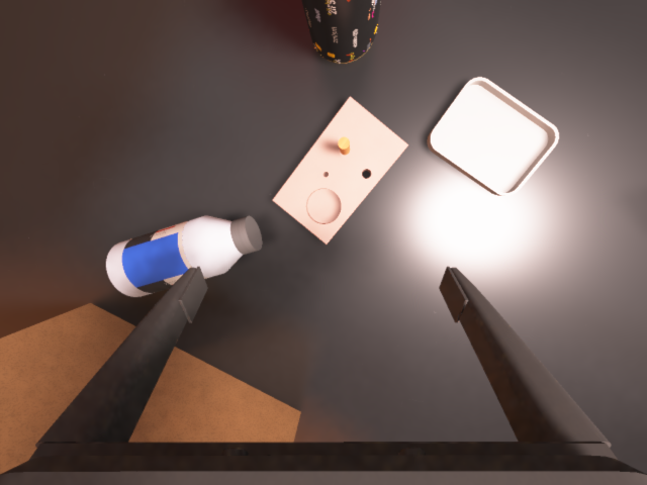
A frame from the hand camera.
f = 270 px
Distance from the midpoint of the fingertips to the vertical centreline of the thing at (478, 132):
14.4 centimeters
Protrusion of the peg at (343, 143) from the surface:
2.6 centimeters
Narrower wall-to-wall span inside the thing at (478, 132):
5.7 centimeters
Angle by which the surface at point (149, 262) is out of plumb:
86 degrees
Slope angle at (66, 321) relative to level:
90 degrees
